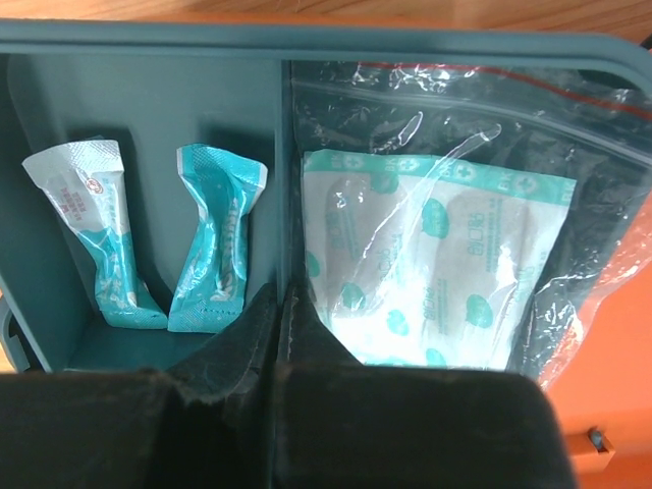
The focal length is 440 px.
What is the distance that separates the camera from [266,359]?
84 mm

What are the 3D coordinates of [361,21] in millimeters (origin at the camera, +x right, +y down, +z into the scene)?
(16, -106, 209)

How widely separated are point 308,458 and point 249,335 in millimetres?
67

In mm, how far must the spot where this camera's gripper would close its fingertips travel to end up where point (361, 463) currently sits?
120

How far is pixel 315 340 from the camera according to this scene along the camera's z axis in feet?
0.30

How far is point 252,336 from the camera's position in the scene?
0.09 m

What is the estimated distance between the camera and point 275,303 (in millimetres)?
123

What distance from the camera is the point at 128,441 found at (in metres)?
0.03

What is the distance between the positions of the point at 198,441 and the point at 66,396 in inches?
0.85

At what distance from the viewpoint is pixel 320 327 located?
10.1 centimetres

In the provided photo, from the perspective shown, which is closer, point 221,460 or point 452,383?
point 452,383

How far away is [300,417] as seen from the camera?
0.104ft

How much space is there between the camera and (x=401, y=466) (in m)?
0.03

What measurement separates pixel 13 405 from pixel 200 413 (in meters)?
0.02

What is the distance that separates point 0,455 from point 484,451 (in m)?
0.03

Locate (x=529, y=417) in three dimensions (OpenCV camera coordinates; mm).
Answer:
(15, 13, 34)

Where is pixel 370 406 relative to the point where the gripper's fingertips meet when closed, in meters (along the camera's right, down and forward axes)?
(0.020, -0.005, -0.116)

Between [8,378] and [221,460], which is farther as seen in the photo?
[221,460]

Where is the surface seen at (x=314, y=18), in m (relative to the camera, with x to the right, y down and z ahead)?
(-0.006, -0.109, 0.210)

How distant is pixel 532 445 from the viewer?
1.27 inches
